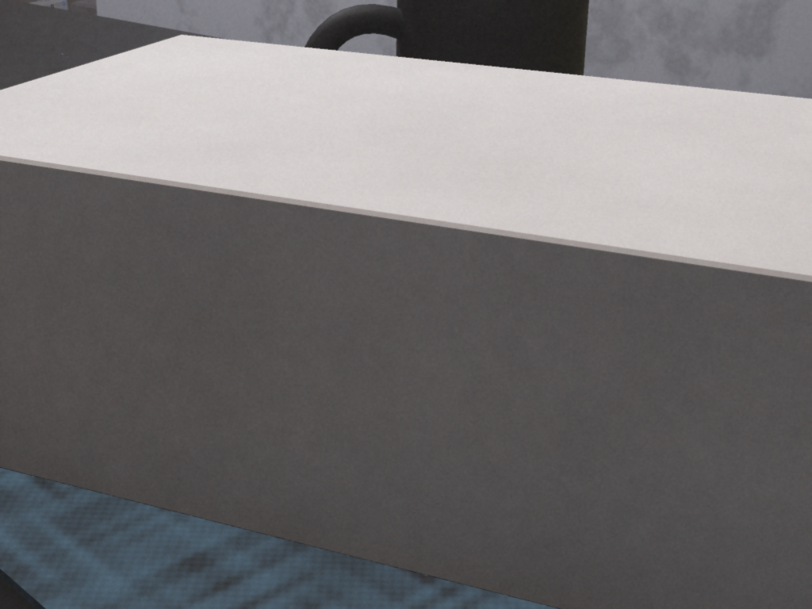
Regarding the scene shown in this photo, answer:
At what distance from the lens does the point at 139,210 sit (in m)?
0.256

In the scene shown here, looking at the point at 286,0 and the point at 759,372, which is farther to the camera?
the point at 286,0

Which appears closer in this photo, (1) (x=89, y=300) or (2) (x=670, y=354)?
(2) (x=670, y=354)

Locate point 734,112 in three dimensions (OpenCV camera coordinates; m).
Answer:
(0.082, -0.048, 0.315)

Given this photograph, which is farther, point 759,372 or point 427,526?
point 427,526

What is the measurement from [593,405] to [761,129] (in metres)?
0.103

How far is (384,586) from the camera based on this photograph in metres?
0.258

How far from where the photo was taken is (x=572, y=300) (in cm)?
22.6

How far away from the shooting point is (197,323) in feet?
0.854

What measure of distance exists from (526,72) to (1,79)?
1.404 feet

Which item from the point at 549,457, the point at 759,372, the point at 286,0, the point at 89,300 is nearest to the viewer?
the point at 759,372

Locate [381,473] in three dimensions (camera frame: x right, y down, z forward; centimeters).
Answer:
(-0.5, 3.4, 25.6)

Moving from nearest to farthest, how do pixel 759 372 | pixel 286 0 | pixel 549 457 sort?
pixel 759 372 < pixel 549 457 < pixel 286 0

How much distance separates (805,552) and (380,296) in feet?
0.298

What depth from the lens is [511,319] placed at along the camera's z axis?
23.2 centimetres

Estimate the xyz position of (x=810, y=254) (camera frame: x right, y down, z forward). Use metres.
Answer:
(0.070, -0.009, 0.218)

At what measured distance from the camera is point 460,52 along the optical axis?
1.331 ft

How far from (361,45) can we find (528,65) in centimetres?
61.9

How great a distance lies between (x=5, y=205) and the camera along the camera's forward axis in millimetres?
269

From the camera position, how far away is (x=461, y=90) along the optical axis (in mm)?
331

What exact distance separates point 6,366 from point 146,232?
2.16 inches

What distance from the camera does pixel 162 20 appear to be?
1140 millimetres

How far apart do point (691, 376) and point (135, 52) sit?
0.700 feet
